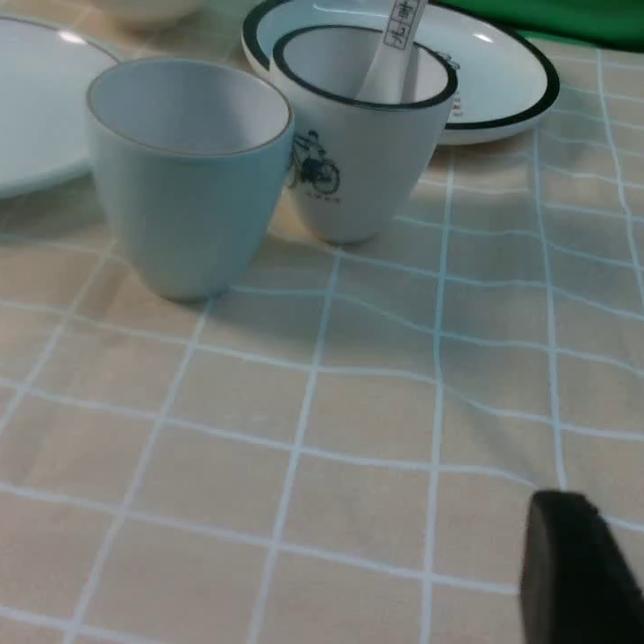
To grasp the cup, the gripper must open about 6.9 cm.
